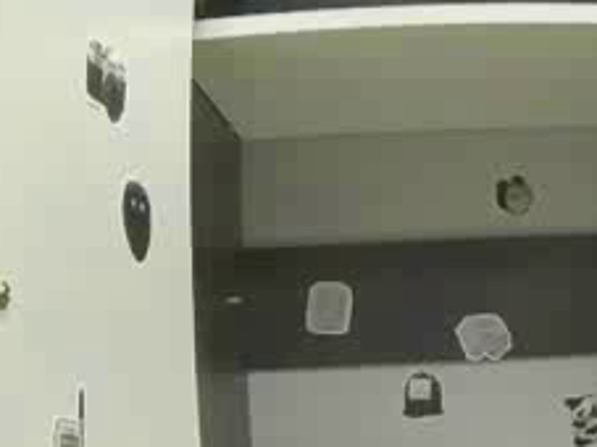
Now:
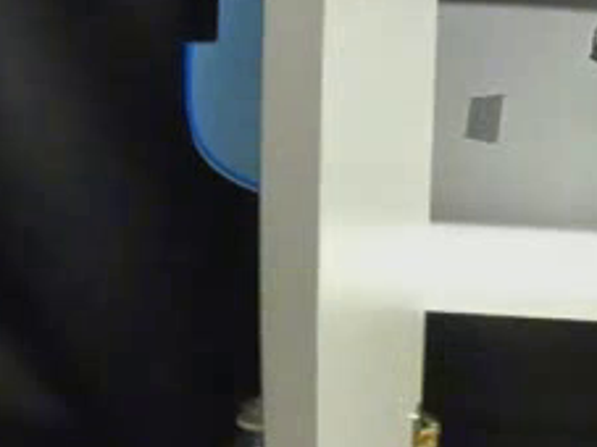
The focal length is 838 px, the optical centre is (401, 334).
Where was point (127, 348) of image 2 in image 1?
out of view
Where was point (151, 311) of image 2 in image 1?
out of view
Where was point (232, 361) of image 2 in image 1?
out of view
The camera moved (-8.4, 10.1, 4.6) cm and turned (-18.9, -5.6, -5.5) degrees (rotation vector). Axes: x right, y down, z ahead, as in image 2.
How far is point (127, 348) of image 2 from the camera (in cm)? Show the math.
Match in image 1: out of view, so can't triangulate
Depth by eye: about 83.0 cm
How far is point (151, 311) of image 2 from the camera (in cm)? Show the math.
Match in image 1: out of view, so can't triangulate
Depth by eye: about 81.7 cm
